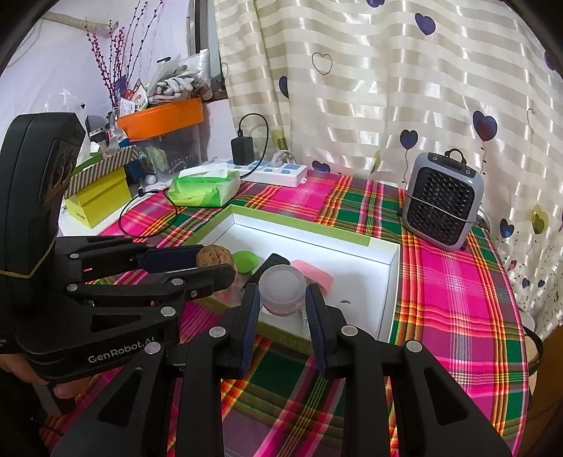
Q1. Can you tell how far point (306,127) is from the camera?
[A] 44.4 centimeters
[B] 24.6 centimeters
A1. A

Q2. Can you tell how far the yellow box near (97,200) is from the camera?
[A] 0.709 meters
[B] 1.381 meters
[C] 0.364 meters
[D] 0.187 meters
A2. C

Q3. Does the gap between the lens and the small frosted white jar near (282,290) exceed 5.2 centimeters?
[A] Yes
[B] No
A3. A

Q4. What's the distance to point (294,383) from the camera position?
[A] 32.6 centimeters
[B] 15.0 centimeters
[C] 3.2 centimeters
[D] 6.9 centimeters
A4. B

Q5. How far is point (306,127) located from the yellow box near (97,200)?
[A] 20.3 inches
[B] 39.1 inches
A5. A

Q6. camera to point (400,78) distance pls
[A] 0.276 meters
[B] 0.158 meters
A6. A

